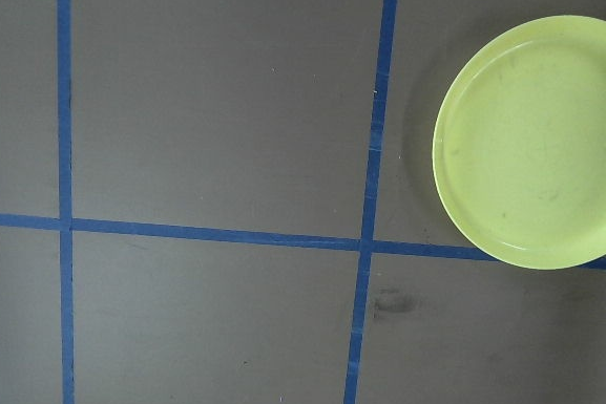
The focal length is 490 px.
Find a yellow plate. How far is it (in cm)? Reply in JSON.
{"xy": [540, 160], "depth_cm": 37.4}
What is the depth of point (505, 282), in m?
0.398
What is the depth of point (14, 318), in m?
0.409
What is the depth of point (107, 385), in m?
0.420
